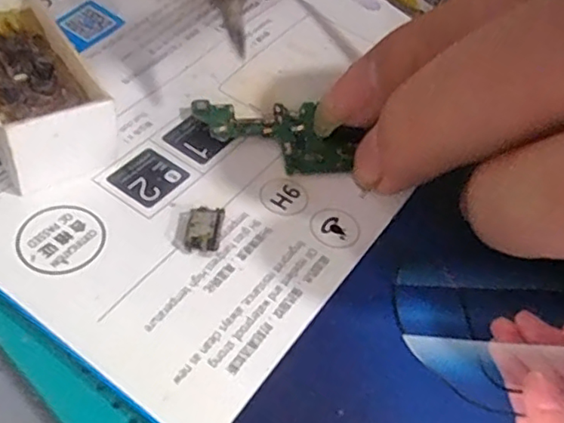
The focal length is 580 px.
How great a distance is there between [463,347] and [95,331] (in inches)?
2.52

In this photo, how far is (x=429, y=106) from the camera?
0.313 feet

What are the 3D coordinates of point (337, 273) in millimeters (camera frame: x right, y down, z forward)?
(10, 12, 110)

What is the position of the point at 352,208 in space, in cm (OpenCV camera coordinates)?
(1.5, -0.1, 12.2)

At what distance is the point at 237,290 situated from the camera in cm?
10.5

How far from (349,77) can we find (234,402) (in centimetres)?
6.9

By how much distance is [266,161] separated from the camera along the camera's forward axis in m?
0.128

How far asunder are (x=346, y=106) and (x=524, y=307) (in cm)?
5.3

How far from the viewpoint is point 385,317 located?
0.105 meters

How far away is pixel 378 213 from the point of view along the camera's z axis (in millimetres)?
122

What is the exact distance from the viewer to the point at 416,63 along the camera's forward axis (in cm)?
10.7

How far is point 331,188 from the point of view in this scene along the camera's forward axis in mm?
125

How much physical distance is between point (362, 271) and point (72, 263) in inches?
2.12

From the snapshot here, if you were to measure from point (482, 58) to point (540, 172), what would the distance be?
0.020 meters

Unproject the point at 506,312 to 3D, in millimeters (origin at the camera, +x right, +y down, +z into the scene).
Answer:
(42, 19, 110)

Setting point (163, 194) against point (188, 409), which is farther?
point (163, 194)

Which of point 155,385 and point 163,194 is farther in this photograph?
point 163,194

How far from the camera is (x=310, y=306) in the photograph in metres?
0.105

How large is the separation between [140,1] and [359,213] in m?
0.086

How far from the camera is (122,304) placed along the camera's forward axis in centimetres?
10.0
